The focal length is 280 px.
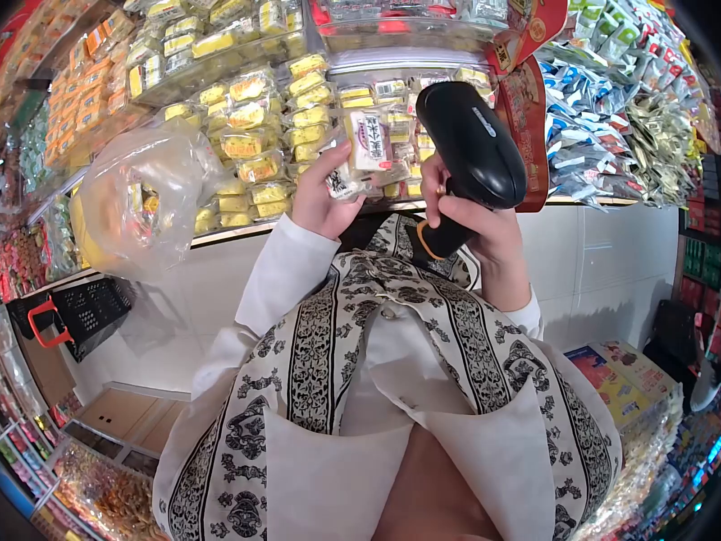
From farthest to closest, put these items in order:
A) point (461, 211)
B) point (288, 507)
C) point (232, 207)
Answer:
point (232, 207)
point (461, 211)
point (288, 507)

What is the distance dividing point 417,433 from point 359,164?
0.22m

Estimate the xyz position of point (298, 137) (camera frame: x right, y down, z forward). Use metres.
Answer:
(-0.090, -0.198, 0.371)

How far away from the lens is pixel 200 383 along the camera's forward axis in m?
0.29

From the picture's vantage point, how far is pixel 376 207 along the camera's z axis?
19.11 inches

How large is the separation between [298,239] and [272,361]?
0.13 meters

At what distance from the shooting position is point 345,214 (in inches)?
11.75

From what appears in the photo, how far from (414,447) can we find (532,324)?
222 millimetres

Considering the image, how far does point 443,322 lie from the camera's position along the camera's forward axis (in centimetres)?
20.9

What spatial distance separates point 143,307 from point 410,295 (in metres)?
1.97

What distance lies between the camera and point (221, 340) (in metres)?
0.31

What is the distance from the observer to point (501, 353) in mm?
200

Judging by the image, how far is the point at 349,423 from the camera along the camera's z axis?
0.16 m

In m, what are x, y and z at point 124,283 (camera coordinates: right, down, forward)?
(-1.713, 0.077, 1.468)

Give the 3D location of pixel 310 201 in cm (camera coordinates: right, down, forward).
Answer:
(-4.8, -6.8, 26.6)

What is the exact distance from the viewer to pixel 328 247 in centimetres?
30.6

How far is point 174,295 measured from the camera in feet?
4.38

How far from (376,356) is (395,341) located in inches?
0.75

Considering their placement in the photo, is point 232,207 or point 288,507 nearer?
point 288,507

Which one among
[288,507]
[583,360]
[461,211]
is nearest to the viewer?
[288,507]

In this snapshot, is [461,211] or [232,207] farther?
[232,207]

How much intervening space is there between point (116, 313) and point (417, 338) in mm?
2039

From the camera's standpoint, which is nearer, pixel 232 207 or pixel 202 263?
pixel 232 207
